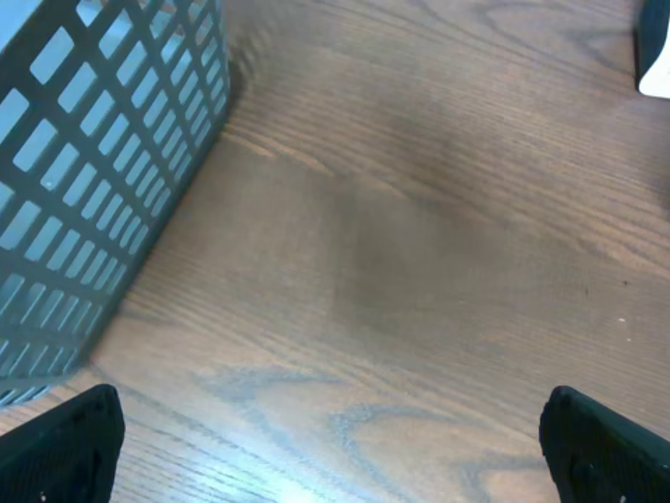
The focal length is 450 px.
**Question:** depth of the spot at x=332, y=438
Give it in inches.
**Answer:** The camera is 14.7 in from the spot at x=332, y=438.

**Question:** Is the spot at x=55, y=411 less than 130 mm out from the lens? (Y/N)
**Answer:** Y

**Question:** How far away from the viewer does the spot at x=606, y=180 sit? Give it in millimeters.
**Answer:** Approximately 447 mm.

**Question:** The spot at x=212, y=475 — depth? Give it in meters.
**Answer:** The camera is 0.362 m from the spot at x=212, y=475.

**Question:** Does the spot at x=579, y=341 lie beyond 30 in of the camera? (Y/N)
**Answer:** N

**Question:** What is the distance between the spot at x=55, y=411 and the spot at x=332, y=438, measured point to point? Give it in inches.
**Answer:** 12.6 in

